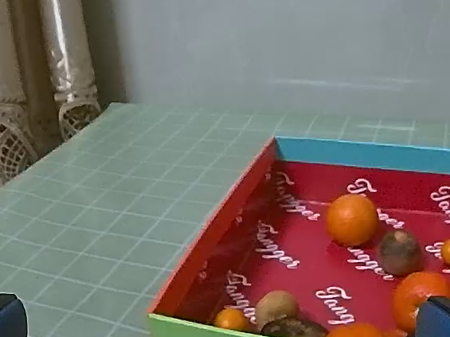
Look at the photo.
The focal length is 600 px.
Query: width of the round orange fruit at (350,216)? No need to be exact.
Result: 4 centimetres.
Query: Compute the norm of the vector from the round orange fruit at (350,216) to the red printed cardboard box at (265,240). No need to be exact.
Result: 7 centimetres.
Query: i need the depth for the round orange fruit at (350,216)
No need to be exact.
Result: 42 centimetres.
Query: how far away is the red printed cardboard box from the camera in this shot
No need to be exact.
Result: 45 centimetres.
